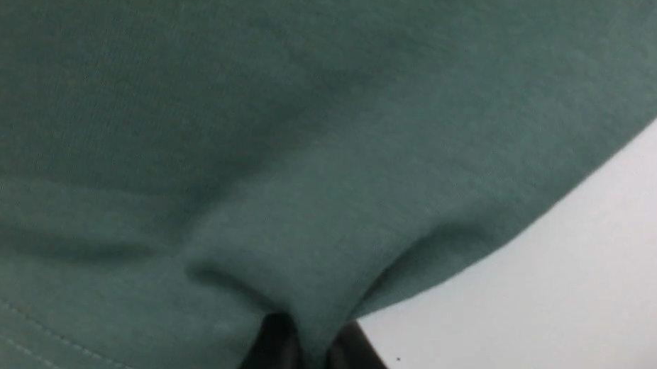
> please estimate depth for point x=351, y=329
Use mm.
Roughly 107mm.
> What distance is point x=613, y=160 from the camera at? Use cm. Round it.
Close to 15cm.
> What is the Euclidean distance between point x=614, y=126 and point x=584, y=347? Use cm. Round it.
Looks like 6cm.
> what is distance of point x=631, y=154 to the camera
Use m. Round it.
It's 0.15m away.
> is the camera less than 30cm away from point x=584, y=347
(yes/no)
Yes
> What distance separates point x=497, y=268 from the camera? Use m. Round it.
It's about 0.16m away.
